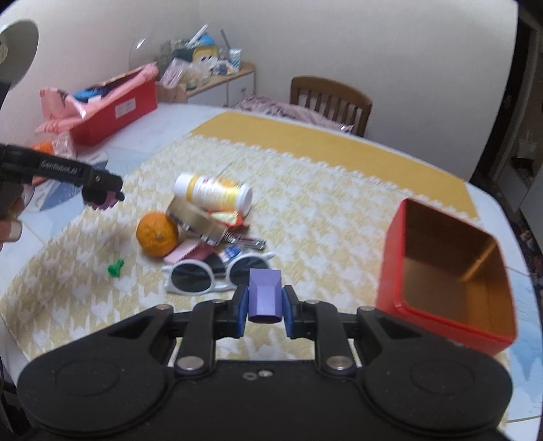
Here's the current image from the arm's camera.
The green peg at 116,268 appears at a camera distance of 26.6 centimeters.
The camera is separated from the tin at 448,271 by 30.0 centimeters.
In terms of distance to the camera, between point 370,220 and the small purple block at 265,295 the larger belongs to point 370,220.
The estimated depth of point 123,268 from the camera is 27.9 centimeters.
